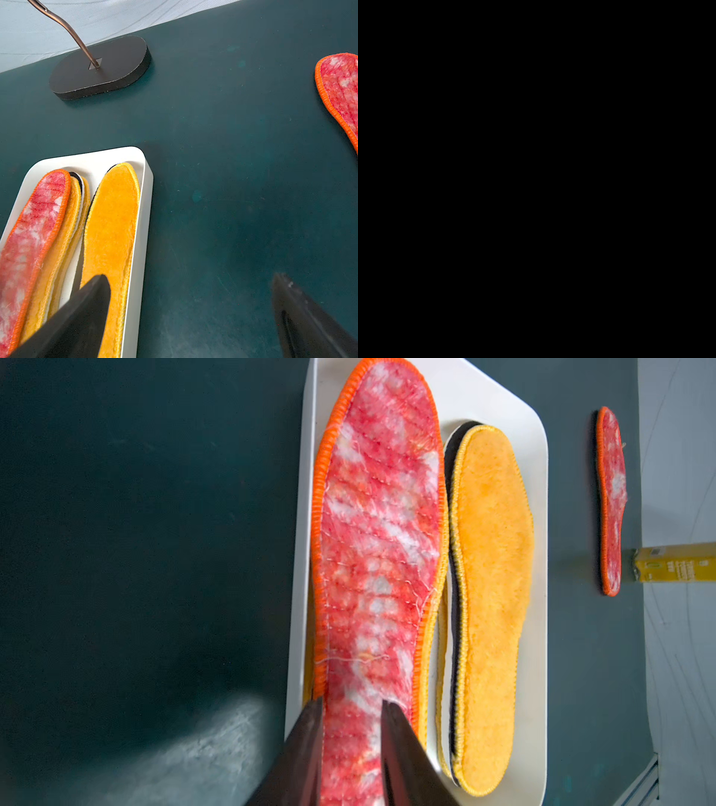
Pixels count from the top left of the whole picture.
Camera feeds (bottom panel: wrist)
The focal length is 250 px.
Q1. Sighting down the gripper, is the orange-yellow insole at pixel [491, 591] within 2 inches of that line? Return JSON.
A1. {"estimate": false}

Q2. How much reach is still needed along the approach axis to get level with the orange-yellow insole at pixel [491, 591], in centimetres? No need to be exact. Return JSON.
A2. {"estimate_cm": 8}

